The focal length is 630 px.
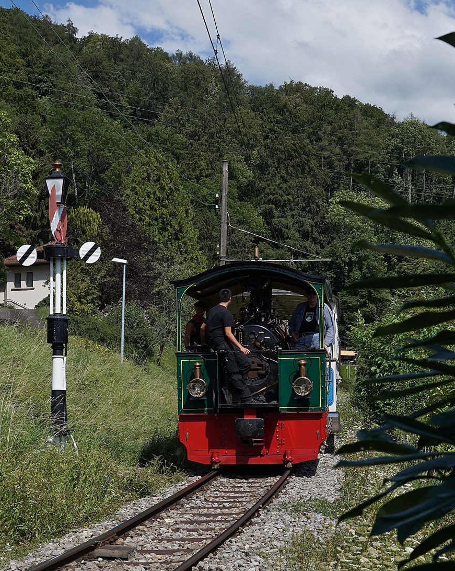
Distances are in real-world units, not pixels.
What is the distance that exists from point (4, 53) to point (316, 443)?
2105 inches

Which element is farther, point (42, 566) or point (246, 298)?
point (246, 298)

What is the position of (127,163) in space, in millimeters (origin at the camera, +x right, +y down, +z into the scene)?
(-8284, -10072, 52134)

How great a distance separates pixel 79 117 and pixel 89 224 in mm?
20153

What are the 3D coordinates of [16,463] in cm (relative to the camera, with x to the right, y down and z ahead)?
(-228, 193, 680)

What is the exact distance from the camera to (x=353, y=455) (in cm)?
991

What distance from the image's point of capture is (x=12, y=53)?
179 ft

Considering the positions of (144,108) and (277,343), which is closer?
(277,343)

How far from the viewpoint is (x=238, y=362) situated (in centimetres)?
894

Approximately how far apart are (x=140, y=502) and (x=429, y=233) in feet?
22.4

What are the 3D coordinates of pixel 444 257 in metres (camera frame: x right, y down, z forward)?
(0.46, -0.06, 1.35)

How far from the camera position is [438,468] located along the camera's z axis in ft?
4.36

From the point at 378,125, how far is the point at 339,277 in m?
33.7

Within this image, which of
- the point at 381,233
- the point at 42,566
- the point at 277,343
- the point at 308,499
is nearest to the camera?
the point at 42,566

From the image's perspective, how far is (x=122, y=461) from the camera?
901cm

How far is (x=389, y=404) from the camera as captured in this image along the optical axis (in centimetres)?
1200

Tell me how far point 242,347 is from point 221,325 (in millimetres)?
450

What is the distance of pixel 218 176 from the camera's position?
190ft

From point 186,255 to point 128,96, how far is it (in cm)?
3401

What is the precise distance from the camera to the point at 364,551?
5413mm

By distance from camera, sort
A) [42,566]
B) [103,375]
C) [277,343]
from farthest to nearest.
1. [103,375]
2. [277,343]
3. [42,566]

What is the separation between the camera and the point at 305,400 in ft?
29.9

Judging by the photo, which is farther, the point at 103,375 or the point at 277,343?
the point at 103,375
